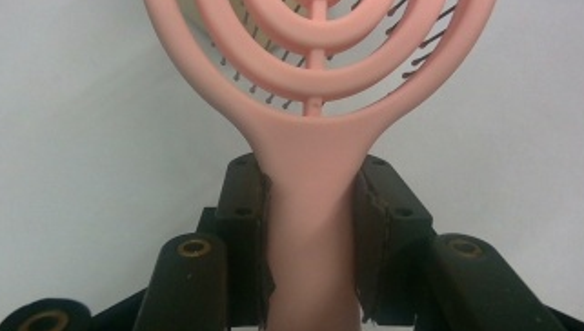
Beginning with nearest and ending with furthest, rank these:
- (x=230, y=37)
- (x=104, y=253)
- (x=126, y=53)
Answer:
(x=230, y=37) → (x=104, y=253) → (x=126, y=53)

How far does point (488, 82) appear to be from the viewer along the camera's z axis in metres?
0.220

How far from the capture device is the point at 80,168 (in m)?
0.212

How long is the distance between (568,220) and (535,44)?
0.334ft

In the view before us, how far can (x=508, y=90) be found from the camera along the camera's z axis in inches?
8.57

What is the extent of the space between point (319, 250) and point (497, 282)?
0.109ft

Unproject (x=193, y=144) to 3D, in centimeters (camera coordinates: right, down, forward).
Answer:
(-5.4, -1.1, 21.4)

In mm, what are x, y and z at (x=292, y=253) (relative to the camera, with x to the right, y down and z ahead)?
(0, 18, 80)

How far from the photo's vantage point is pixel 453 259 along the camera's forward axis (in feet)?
0.203

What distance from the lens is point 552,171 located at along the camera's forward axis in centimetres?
19.8

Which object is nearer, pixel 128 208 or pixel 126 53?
pixel 128 208

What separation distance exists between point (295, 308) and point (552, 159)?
17.7 centimetres

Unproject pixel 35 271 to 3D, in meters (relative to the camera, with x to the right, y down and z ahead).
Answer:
(-0.130, 0.054, 0.190)

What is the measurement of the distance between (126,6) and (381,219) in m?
0.257

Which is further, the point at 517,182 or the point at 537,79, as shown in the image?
the point at 537,79

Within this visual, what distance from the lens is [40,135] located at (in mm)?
223

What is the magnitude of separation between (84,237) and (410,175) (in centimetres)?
16.8

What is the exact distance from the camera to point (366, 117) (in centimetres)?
8.1

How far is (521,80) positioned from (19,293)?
0.282m

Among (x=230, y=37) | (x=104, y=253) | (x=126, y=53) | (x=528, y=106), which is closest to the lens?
(x=230, y=37)

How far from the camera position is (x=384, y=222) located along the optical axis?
0.068 m

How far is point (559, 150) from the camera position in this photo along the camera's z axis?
20.2 centimetres
